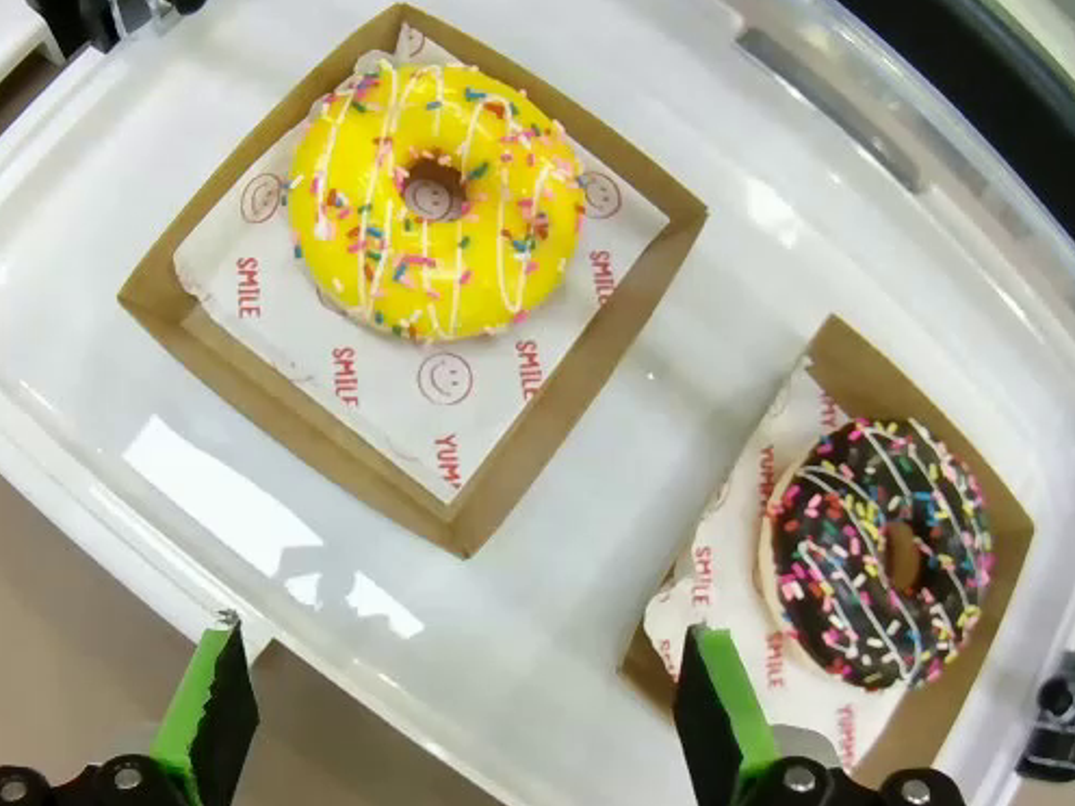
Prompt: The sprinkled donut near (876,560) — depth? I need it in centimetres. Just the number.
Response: 22.4

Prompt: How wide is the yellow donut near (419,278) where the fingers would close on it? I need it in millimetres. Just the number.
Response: 92

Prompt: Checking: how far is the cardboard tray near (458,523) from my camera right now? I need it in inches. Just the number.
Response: 9.4

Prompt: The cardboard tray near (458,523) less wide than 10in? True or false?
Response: True

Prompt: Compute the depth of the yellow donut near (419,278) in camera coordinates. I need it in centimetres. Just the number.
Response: 22.8

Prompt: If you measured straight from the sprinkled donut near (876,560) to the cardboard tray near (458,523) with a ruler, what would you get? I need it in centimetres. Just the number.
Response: 13.7

